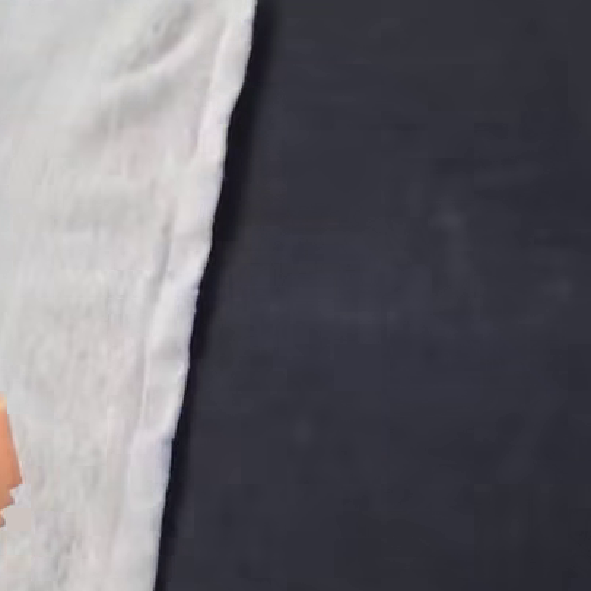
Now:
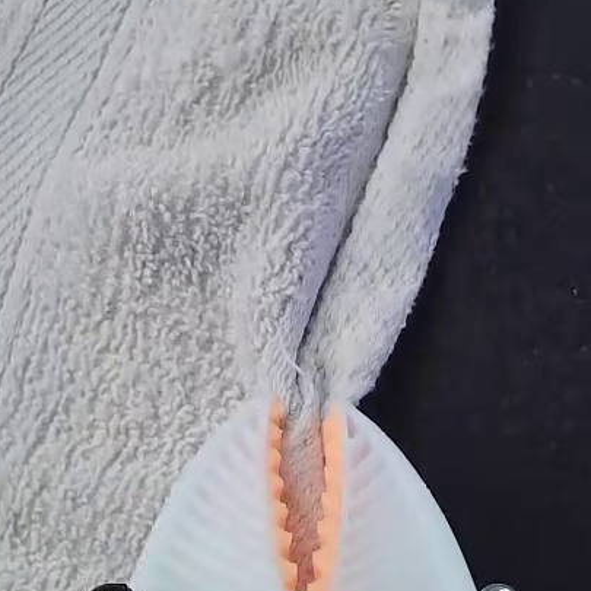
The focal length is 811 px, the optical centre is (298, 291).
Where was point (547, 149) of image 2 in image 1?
[286, 63]
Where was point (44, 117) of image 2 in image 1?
[64, 83]
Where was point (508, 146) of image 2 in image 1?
[269, 65]
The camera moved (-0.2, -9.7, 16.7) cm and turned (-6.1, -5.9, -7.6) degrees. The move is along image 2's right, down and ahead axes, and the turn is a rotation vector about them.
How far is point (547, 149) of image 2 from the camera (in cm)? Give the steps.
In image 1: (286, 63)
Lens distortion: too large to triangulate
Depth ~ 13.3 cm
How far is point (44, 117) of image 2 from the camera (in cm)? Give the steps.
In image 1: (64, 83)
Lens distortion: too large to triangulate
Depth ~ 14.4 cm
